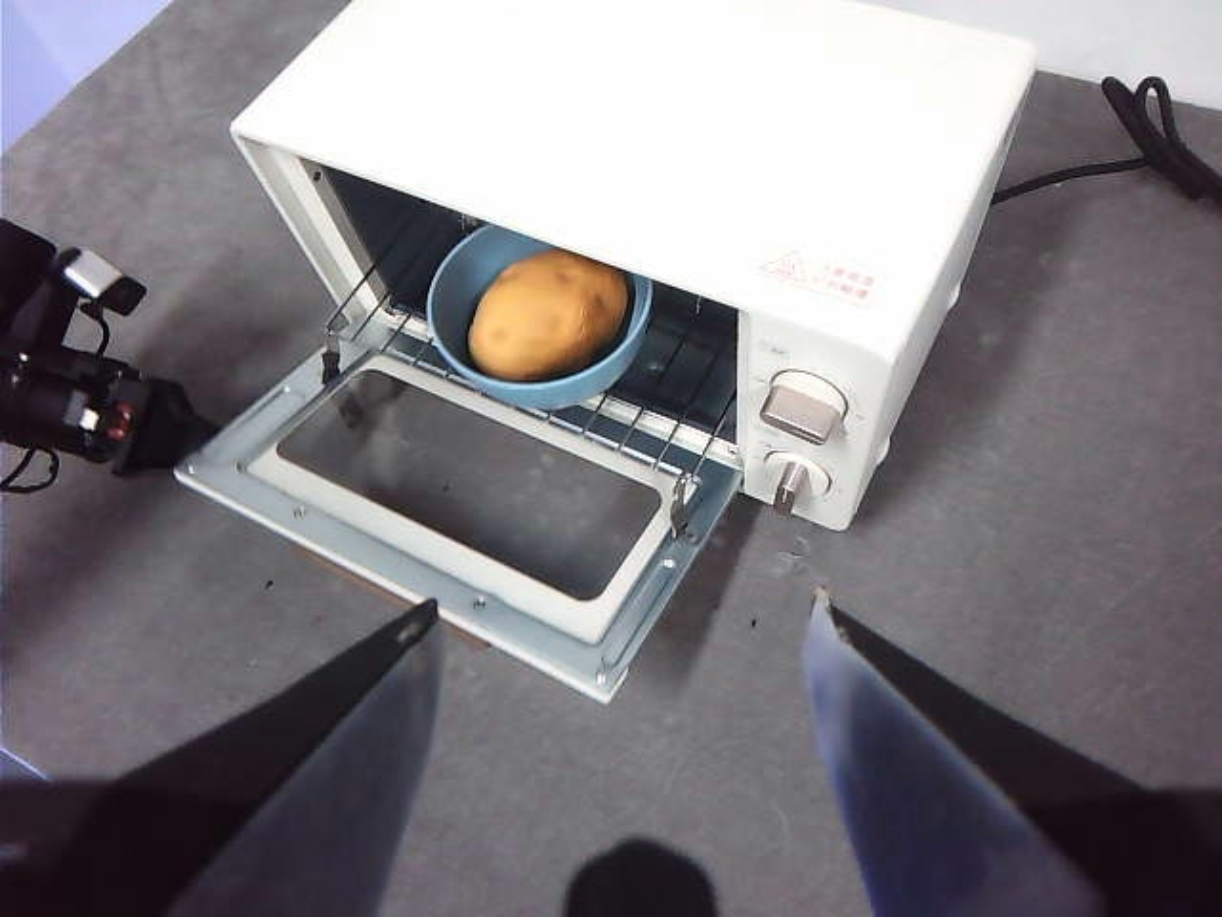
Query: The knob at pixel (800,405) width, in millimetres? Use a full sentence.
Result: For the knob at pixel (800,405), the width is 35 millimetres.
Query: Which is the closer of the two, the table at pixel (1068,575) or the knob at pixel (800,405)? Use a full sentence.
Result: The nearer to the camera, of the table at pixel (1068,575) and the knob at pixel (800,405), is the knob.
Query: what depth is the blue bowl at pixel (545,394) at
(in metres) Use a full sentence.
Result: Looking through the camera, the blue bowl at pixel (545,394) is about 0.421 metres away.
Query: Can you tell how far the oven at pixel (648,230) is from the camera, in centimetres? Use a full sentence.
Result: The z-distance from the camera to the oven at pixel (648,230) is 38.1 centimetres.
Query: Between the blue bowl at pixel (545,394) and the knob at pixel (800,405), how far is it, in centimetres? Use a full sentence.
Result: The distance of the knob at pixel (800,405) from the blue bowl at pixel (545,394) is about 12.4 centimetres.
